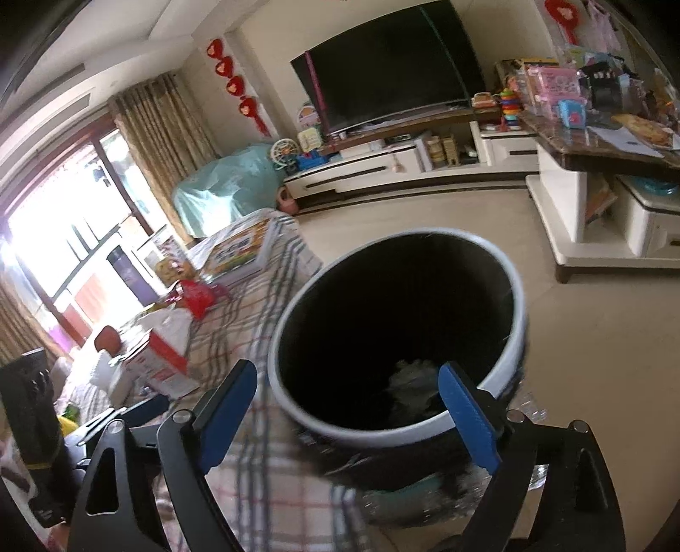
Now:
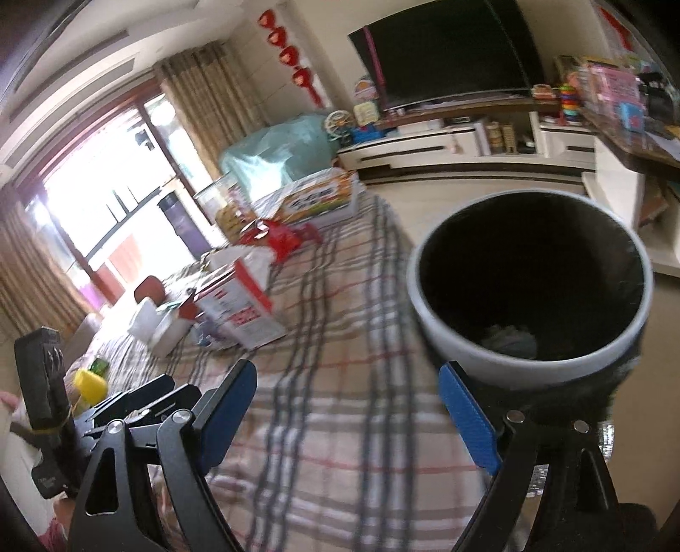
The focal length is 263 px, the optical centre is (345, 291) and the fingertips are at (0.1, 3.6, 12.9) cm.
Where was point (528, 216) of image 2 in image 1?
[412, 259]
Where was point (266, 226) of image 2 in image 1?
[182, 290]
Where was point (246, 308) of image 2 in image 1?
[163, 368]
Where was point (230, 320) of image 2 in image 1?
[155, 377]
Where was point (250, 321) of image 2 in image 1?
[168, 377]
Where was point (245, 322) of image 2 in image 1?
[165, 378]
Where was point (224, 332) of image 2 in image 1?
[153, 386]
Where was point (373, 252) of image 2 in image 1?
[263, 310]
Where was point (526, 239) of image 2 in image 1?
[414, 281]
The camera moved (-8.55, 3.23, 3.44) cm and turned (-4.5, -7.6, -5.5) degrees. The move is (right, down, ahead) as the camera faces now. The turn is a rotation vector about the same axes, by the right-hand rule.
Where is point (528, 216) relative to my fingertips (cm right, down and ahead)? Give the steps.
Match in image 1: (412, 259)
Lens distortion: too large to triangulate
Estimated depth: about 21.7 cm
Right of the camera: about 19.1 cm
Down from the camera: about -7.8 cm
Offset = (right, down, depth) - fingertips = (19.1, -7.8, 21.7) - (0.1, 3.6, 12.9) = (19.0, -11.4, 8.8) cm
Is that point where the fingertips would close? no
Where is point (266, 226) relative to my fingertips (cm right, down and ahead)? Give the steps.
Match in image 1: (182, 290)
Lens distortion: too large to triangulate
Estimated depth: about 31.6 cm
Right of the camera: about -10.0 cm
Down from the camera: about -8.2 cm
Offset = (right, down, depth) - fingertips = (-10.0, -8.2, 31.6) - (0.1, 3.6, 12.9) = (-10.1, -11.8, 18.7) cm
Is that point where the fingertips would close? no
